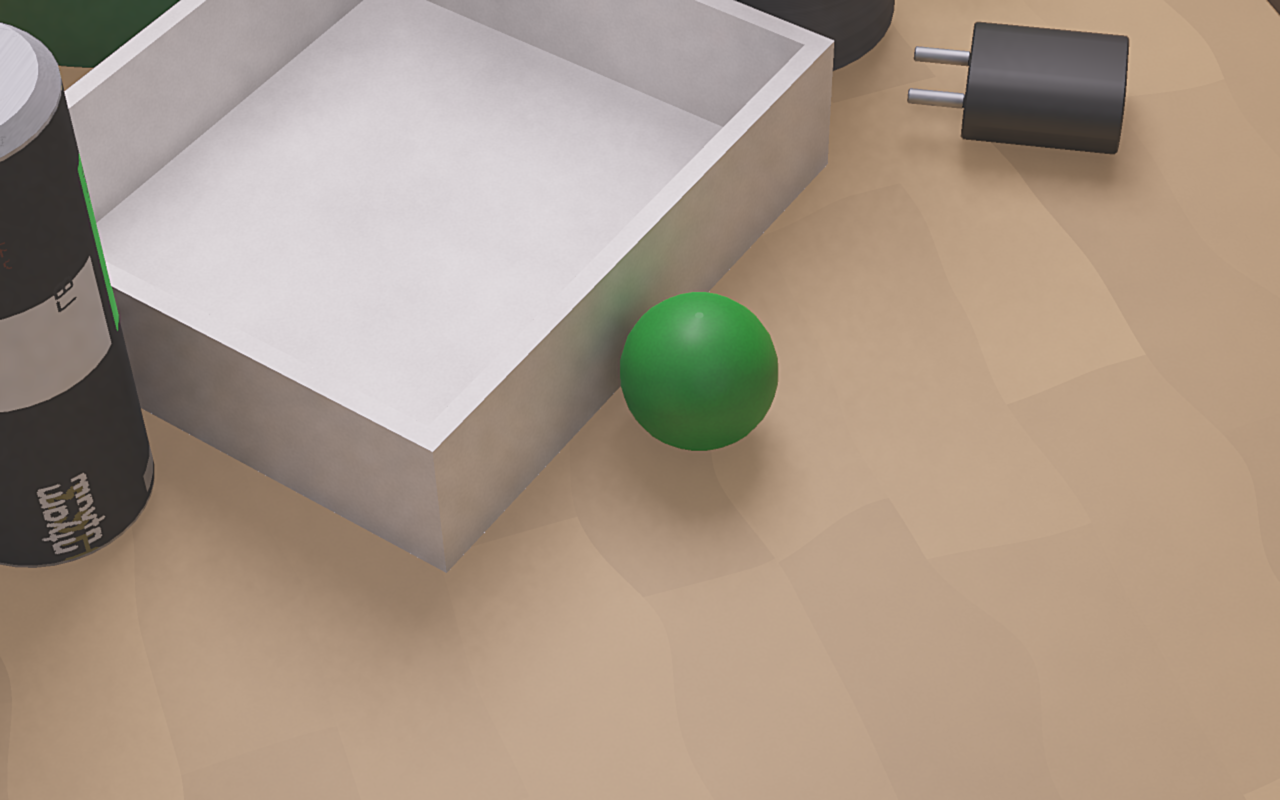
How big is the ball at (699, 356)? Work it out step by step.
Physical span ≈ 3.9 cm
Edge pixels: (699, 292), (699, 450)
Span in the image = 450 - 292 = 158 px
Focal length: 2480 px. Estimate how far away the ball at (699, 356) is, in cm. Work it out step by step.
Depth = focal length × physical span / span in the image = 2480 × 3.9 / 158 = 61.2 cm
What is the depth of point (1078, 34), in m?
0.703
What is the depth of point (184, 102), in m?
0.697
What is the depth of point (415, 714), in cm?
57.4
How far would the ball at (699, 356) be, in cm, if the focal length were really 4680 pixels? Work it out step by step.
Depth = focal length × physical span / span in the image = 4680 × 3.9 / 158 = 115.5 cm
